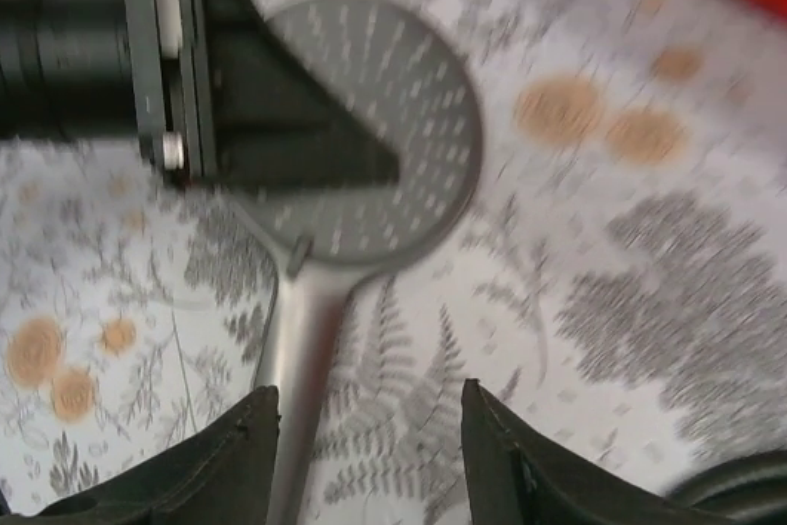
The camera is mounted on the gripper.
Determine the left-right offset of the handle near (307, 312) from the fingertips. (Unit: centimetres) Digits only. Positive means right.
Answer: -2.8
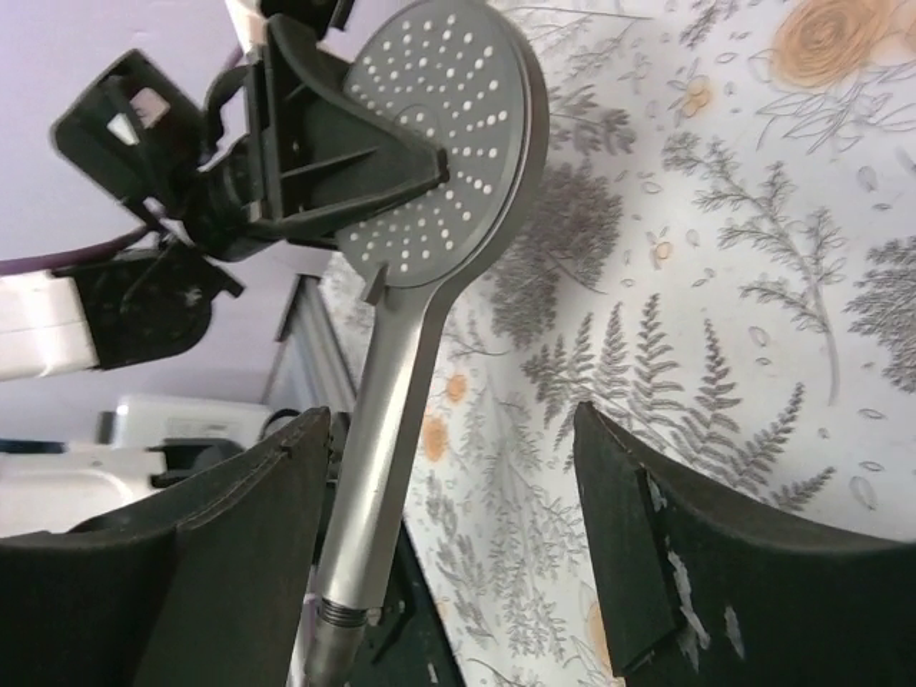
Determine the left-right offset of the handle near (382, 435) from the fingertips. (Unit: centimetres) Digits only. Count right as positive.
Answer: -3.0
